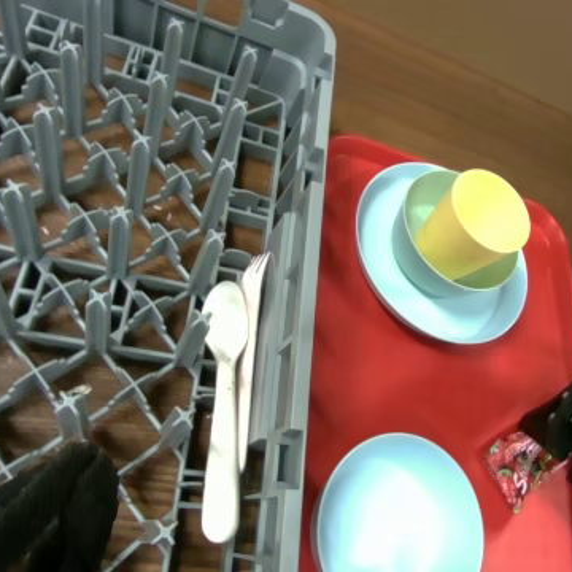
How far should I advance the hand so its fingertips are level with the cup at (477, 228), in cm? Still 30.8 centimeters.
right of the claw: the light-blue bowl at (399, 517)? Yep.
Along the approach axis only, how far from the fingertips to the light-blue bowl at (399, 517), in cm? 18.3 centimeters forward.
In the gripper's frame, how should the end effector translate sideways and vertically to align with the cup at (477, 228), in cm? To center the cup at (477, 228) on the tool axis, the gripper moves 8.9 centimeters to the right and 6.2 centimeters down.
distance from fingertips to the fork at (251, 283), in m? My estimate: 0.275 meters.
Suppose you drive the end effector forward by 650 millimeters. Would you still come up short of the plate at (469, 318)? Nope.
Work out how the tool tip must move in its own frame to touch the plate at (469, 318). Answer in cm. Shift 9.7 centimeters to the right, 16.0 centimeters down and 34.0 centimeters forward.
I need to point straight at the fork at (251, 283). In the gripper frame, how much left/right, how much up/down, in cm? In the gripper frame, pointing the fingers straight at the fork at (251, 283) calls for a shift of 7.6 centimeters to the left and 8.2 centimeters down.
